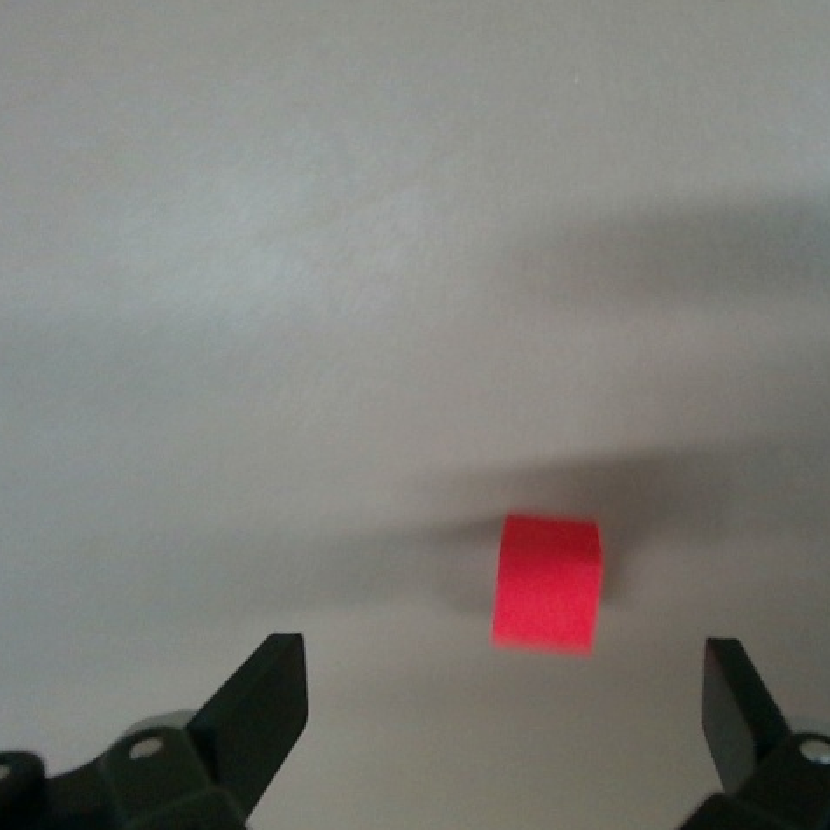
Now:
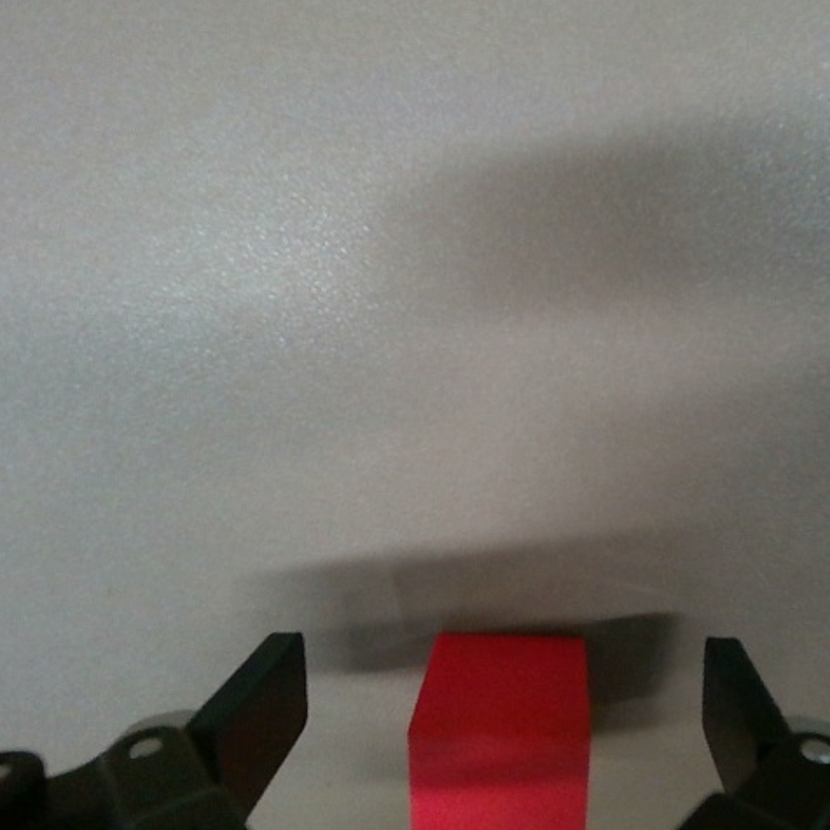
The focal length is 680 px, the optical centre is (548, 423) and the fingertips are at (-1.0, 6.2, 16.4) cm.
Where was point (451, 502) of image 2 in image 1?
[514, 436]
